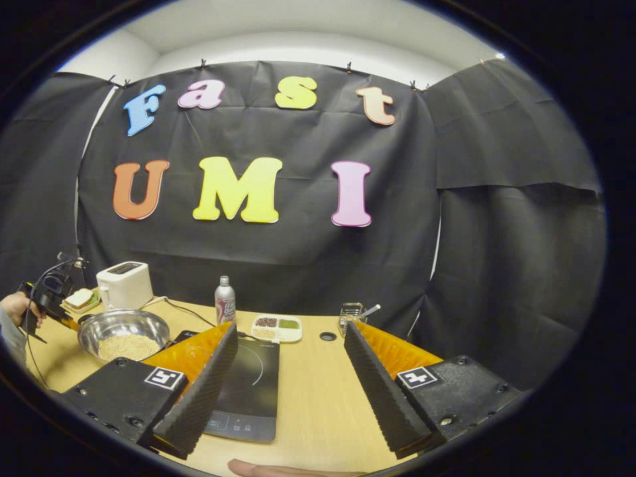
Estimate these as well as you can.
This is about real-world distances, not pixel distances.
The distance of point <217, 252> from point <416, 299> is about 36.2 inches.
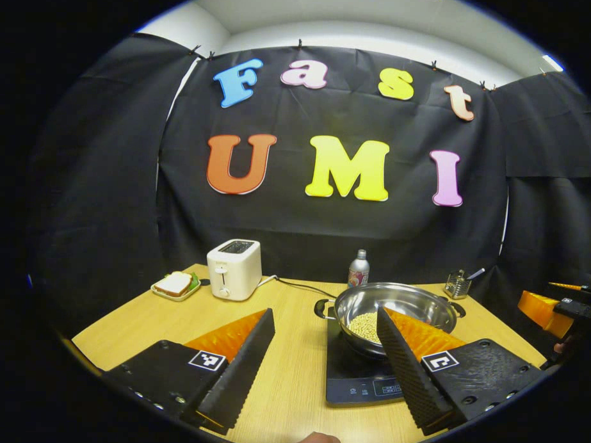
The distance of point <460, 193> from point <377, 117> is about 21.0 inches.
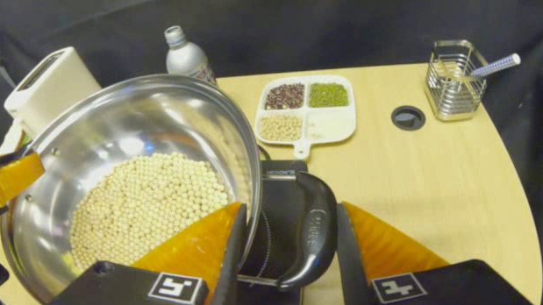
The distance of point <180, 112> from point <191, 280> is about 7.7 inches.
